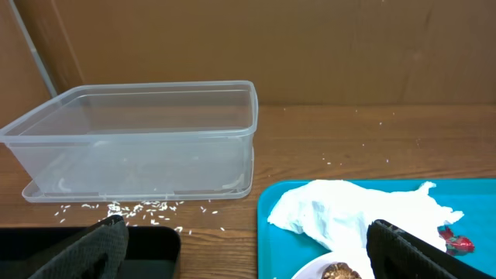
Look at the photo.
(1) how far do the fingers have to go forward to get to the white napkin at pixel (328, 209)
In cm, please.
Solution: 13.5 cm.
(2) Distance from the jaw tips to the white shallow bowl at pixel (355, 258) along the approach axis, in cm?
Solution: 9.5 cm.
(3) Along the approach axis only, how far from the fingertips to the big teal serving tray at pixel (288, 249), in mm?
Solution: 119 mm.
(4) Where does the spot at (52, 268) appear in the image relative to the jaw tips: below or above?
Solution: Below.
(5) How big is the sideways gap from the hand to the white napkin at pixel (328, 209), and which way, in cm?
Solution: 8.3 cm right.
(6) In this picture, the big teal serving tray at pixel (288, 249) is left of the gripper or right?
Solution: Right.
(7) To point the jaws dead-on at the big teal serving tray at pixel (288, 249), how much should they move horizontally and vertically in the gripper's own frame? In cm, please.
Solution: 4.3 cm right; 15.1 cm down.
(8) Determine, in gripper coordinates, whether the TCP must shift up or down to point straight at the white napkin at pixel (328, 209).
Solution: Down.
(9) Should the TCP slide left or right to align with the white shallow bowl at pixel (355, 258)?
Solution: Right.
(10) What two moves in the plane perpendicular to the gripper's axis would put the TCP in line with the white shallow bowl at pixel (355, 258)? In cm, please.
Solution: 10.2 cm right; 13.5 cm down.
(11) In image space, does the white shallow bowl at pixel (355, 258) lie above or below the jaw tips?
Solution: Below.
